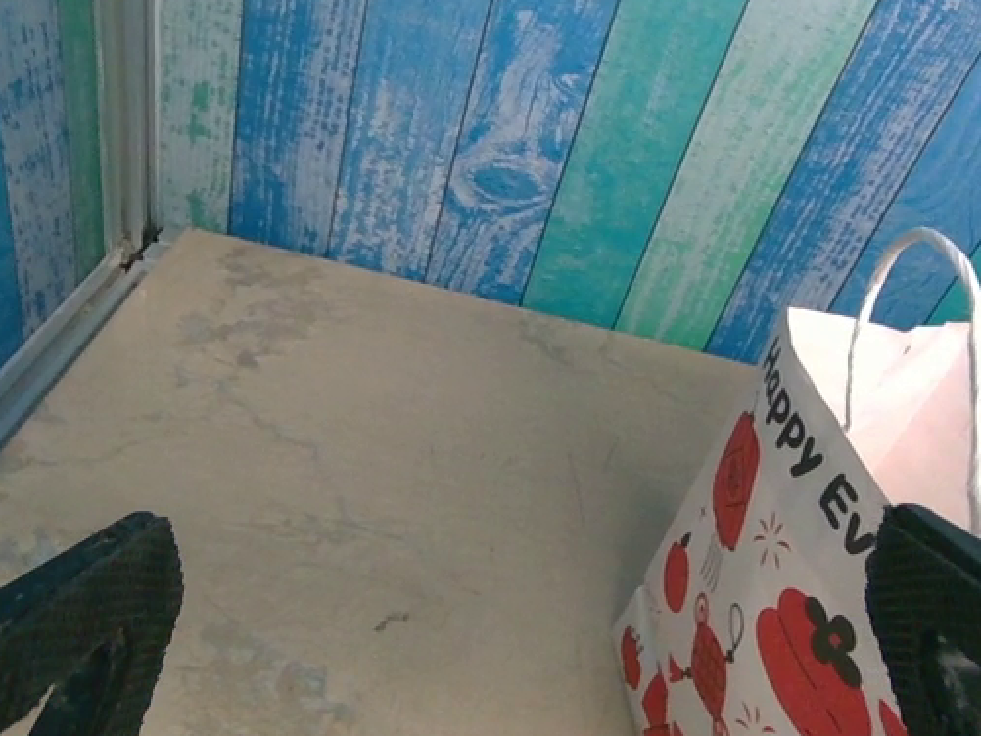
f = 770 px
axial distance tip to the bag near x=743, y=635: 14.0 centimetres
wrist-cam TCP alignment to the bag: Right by 9.0 centimetres, down by 19.3 centimetres
